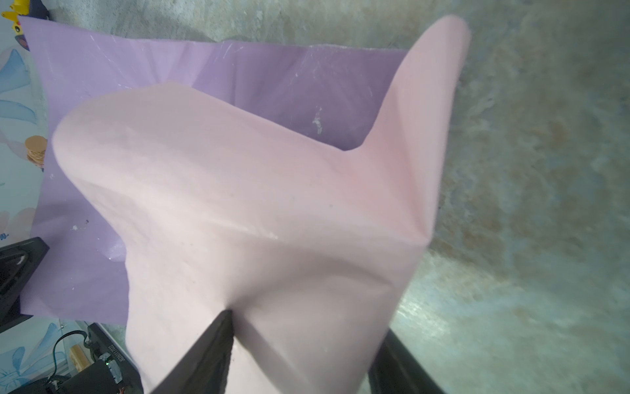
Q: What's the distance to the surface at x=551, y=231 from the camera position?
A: approximately 3.7 inches
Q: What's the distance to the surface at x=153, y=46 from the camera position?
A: approximately 7.5 inches
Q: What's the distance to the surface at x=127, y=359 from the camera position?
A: approximately 14.3 inches
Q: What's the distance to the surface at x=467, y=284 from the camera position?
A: approximately 4.4 inches
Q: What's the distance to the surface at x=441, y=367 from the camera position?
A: approximately 4.9 inches
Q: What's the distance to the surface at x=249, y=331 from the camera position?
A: approximately 3.2 inches
